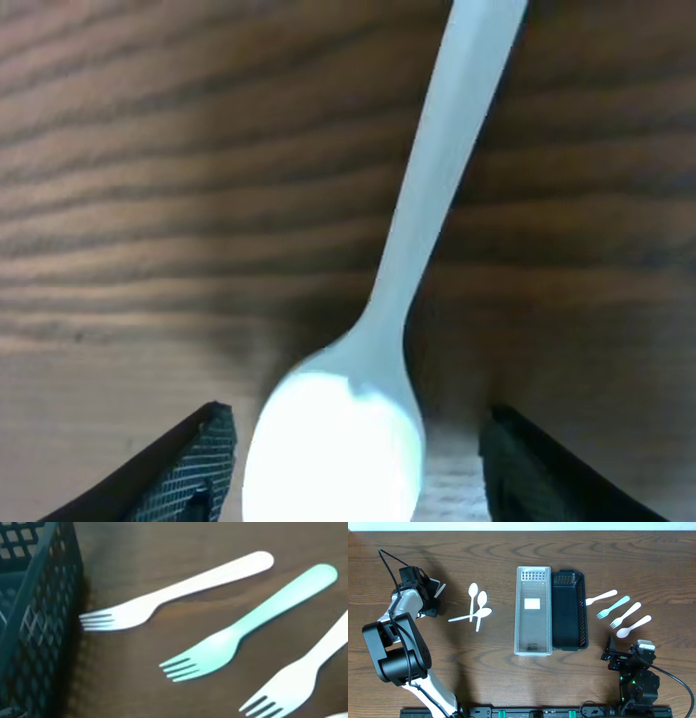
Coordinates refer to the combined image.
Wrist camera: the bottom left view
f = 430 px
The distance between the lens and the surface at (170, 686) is 29 cm.
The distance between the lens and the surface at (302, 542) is 37 cm.
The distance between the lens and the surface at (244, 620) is 31 cm.
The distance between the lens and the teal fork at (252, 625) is 31 cm.
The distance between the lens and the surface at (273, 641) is 30 cm.
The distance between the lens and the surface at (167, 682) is 29 cm.
